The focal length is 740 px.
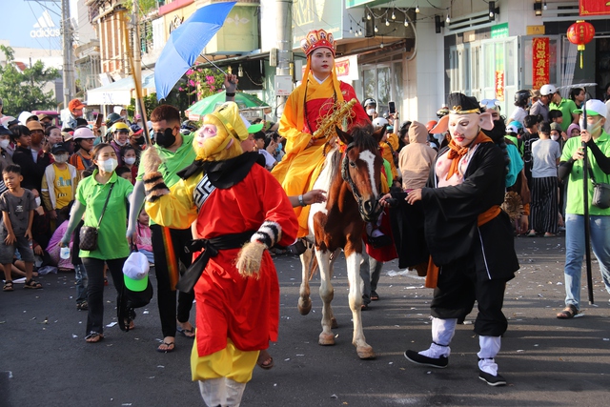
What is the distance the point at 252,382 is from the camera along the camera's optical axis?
20.2 feet

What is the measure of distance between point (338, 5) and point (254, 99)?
153 inches

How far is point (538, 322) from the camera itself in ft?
25.2

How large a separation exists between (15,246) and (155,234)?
181 inches

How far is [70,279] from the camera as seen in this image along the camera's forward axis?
11102 millimetres

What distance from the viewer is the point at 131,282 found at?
682 centimetres

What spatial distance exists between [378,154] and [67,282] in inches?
249

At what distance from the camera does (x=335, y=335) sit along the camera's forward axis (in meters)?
7.42

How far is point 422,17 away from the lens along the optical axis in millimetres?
21562

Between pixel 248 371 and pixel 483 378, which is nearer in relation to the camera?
pixel 248 371

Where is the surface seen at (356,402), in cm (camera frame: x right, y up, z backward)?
(39, -150, -557)

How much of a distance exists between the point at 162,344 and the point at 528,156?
28.9ft

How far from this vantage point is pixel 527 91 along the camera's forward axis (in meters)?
16.2

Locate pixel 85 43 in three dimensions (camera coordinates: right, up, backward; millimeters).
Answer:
(-21999, 16034, -74312)

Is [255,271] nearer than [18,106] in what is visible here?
Yes

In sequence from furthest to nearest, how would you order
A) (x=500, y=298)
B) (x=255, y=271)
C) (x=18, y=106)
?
(x=18, y=106) → (x=500, y=298) → (x=255, y=271)

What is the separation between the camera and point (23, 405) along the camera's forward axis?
5.80 meters

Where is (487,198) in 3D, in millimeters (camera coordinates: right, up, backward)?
(1405, 37, -5711)

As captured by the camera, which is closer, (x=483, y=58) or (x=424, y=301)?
(x=424, y=301)

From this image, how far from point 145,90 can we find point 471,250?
28921mm

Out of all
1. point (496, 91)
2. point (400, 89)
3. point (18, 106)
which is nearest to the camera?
point (496, 91)

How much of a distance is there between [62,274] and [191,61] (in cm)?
629

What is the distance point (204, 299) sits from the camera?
480 cm
